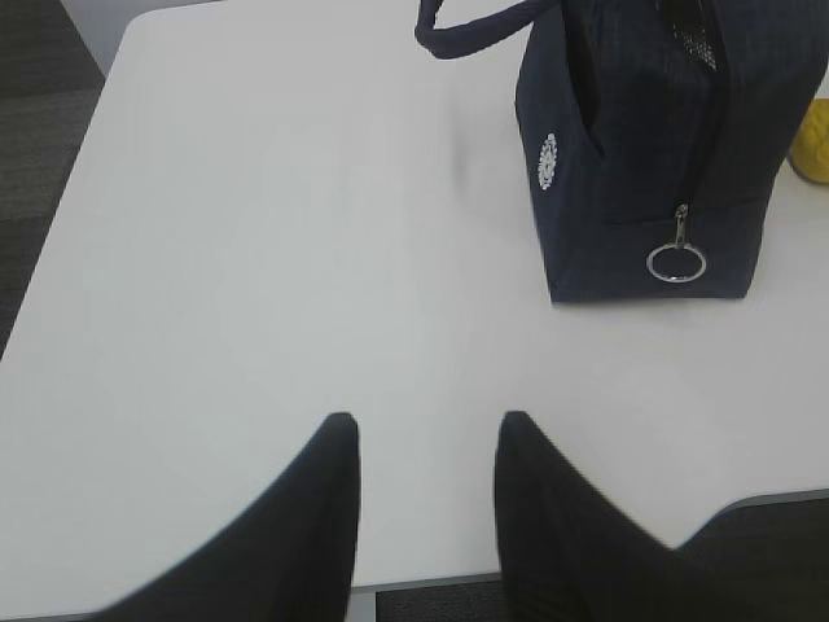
**Question:** In the gripper frame, how far must I translate up or down so I'm aligned with the bag at 647,143 (millimetres)?
**Answer:** 37 up

**Question:** To get my fingers lined up with the bag at 647,143, which way and how far do I move sideways (millimetres)?
**Answer:** 93 right

**Question:** Would the hand remain short of the bag at 647,143 following a 85 millimetres forward move along its axis? Reply YES or NO.
**Answer:** YES

